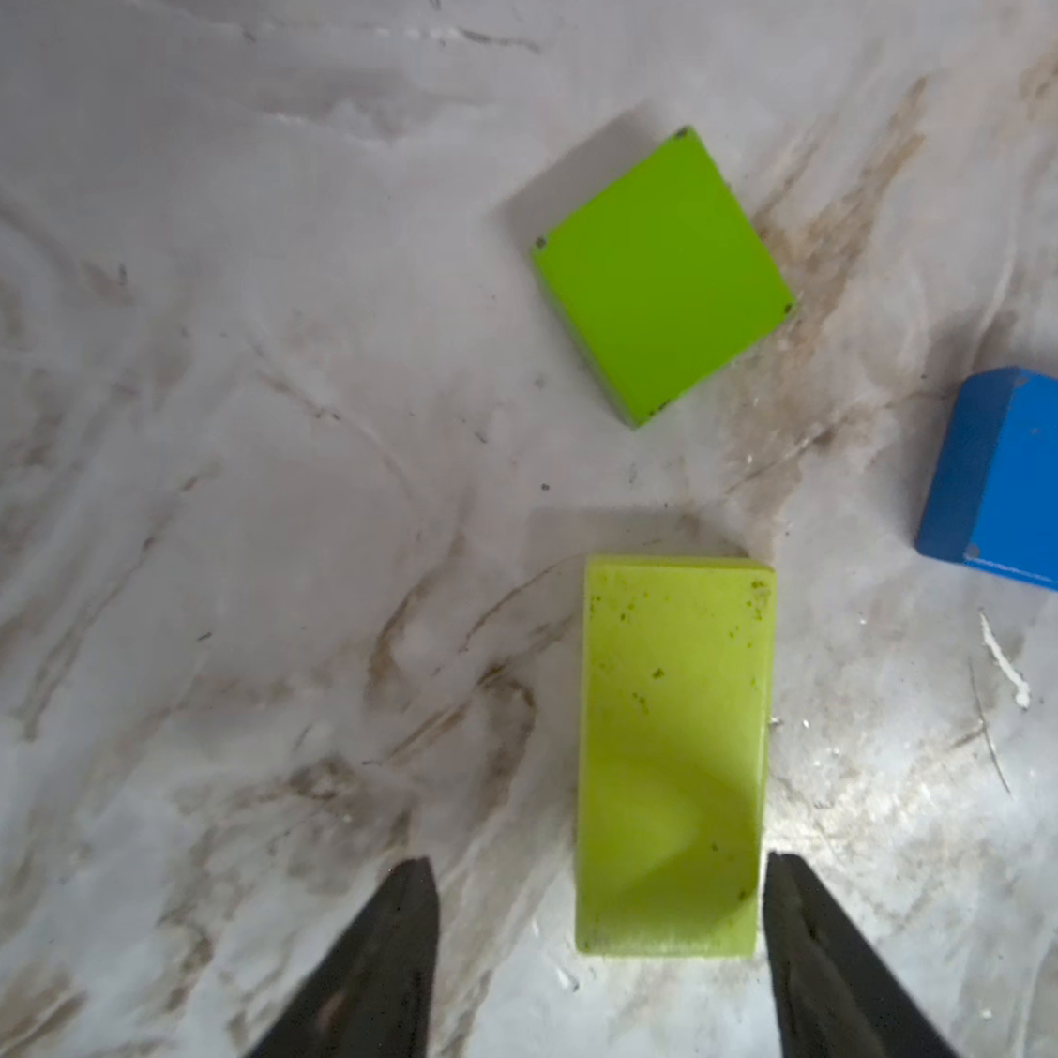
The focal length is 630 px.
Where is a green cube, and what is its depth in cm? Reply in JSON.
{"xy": [662, 273], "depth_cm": 9.3}
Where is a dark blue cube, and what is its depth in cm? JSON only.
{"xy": [1056, 482], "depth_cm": 9.8}
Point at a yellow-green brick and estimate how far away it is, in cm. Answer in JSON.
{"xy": [676, 756], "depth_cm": 10.1}
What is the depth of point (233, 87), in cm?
10.4
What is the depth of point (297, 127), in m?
0.104
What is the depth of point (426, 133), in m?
0.105
